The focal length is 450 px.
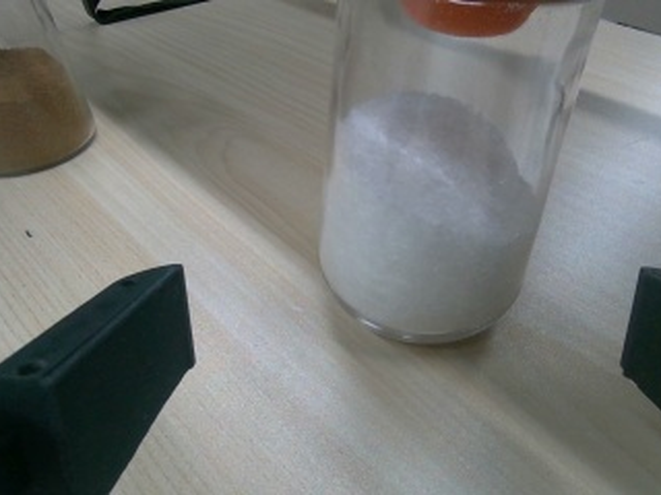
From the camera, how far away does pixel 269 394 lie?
0.116m

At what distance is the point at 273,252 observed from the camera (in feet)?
0.494

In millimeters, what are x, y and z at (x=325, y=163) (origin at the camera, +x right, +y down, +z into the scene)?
(-2, -34, 185)

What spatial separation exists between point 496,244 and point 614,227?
3.35 inches

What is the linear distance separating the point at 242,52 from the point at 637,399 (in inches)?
9.68

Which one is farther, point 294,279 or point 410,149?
point 294,279

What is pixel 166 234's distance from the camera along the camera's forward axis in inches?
6.16

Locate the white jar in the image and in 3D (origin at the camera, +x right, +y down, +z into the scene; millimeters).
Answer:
(434,207), at (23, -9, 99)

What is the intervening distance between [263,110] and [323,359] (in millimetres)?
135

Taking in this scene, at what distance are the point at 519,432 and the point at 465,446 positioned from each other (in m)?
0.015

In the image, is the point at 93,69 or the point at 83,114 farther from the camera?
the point at 93,69

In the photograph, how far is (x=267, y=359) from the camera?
0.404 ft

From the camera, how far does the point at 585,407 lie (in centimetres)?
11.2

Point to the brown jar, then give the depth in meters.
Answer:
[7,114], 0.167 meters

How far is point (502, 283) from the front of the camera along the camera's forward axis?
0.116 meters

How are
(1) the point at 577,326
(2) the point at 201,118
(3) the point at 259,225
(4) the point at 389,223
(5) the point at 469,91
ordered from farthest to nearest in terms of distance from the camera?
(2) the point at 201,118
(3) the point at 259,225
(1) the point at 577,326
(4) the point at 389,223
(5) the point at 469,91

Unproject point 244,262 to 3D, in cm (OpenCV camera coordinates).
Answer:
(-2.7, 0.5, 14.8)

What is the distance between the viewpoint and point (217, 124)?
8.05 inches

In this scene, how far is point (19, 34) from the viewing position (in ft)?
0.525
